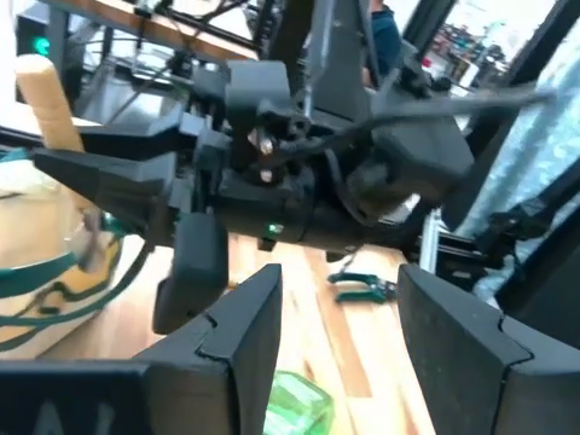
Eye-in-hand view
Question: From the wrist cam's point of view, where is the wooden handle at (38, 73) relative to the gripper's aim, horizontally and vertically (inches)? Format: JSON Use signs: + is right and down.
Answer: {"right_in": -5.5, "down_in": -2.3}

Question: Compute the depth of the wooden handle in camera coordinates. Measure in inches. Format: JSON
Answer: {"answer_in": 7.4}

